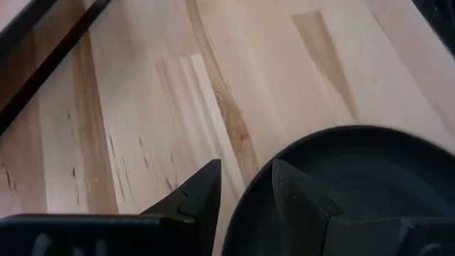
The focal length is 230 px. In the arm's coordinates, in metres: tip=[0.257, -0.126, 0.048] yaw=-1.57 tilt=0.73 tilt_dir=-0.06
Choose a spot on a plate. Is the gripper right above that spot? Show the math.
Plate: at (355, 177)
Where the gripper would land: (238, 188)
Error right in the picture ≈ 0.089 m
Error up in the picture ≈ 0.007 m
Picture right, in the arm's axes = (cos(yaw), sin(yaw)) = (cos(-1.57), sin(-1.57)) = (0.001, -1.000)
Picture up, in the arm's axes = (-sin(yaw), cos(yaw)) = (1.000, 0.001)
Move = error right × picture right + error up × picture up = 0.089 × (0.001, -1.000) + 0.007 × (1.000, 0.001) = (0.007, -0.089) m
Goal = tip + move = (0.257, -0.126) + (0.007, -0.089) = (0.264, -0.215) m
Length of the move = √(0.007² + (-0.089)²) = 0.089 m
Lined up (within 0.02 m)? 0.089 ≥ 0.02, so no
